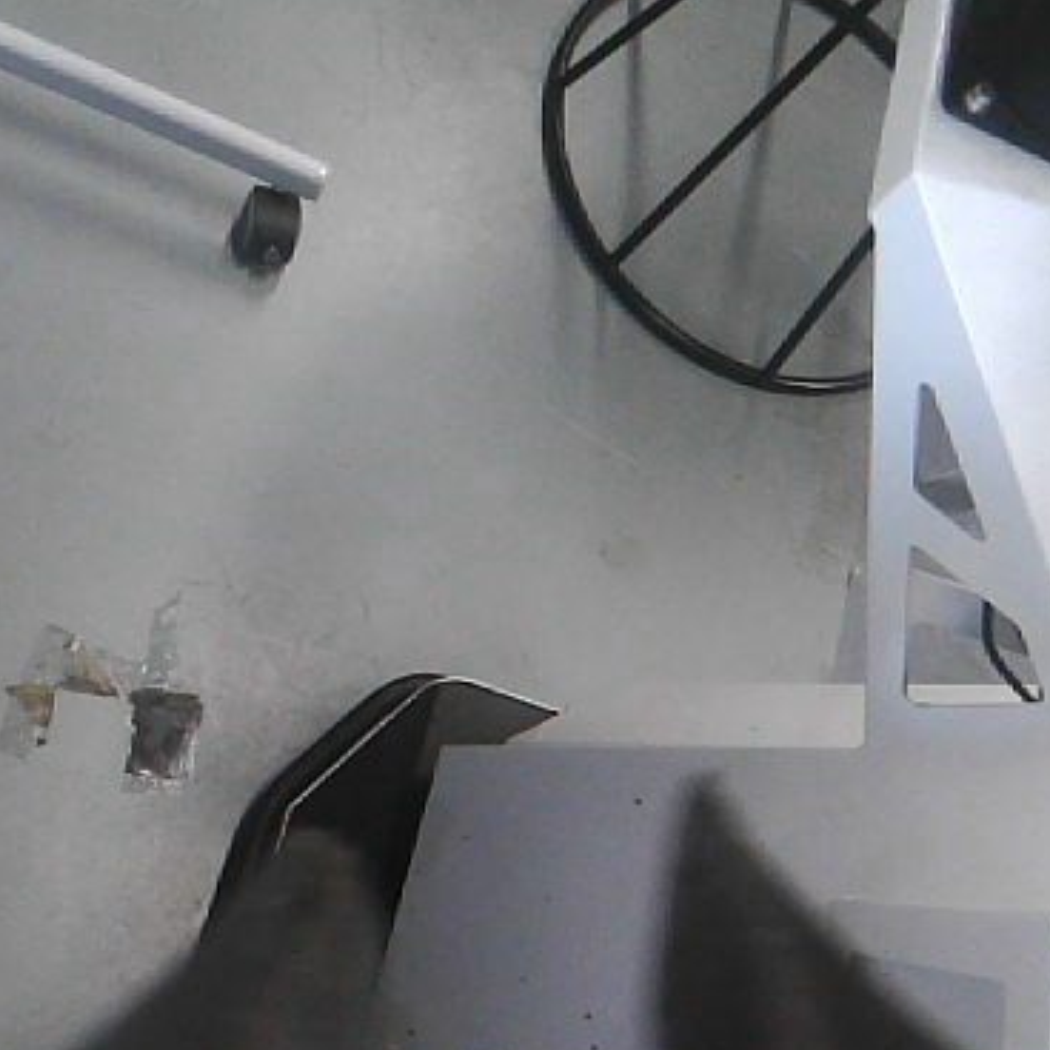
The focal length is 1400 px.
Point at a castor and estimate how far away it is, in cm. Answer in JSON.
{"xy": [269, 226], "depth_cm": 111.9}
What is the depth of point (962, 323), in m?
0.430
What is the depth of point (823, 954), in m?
0.095
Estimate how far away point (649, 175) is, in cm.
137.5
